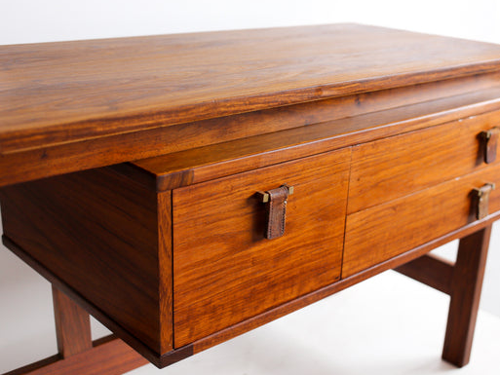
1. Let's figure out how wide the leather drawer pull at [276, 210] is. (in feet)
My estimate is 0.1 ft.
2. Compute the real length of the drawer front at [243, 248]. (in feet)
Looks like 1.1 ft.
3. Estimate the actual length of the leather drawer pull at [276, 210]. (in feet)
My estimate is 0.3 ft.
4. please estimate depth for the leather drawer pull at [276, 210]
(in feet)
About 5.5 ft from the camera.
